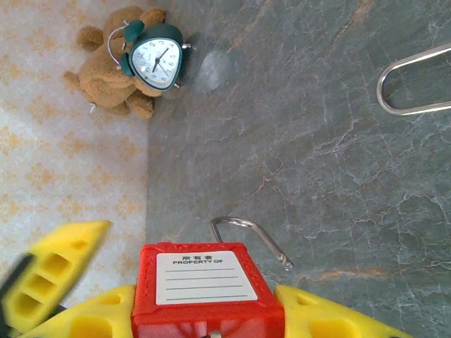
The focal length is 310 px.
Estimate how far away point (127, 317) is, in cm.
7.3
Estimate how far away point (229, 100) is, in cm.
35.5
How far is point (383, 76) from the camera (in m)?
0.178
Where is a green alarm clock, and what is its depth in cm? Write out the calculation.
Position in the image: (154, 59)
Endpoints: (139, 79), (154, 24)
Size in the image = √((154 − 139)² + (79 − 24)²) = 57 px
Physical size ≈ 7.9 cm
Distance from the camera = focal length × physical size ÷ size in the image = 310 × 7.9 ÷ 57 = 43.0 cm
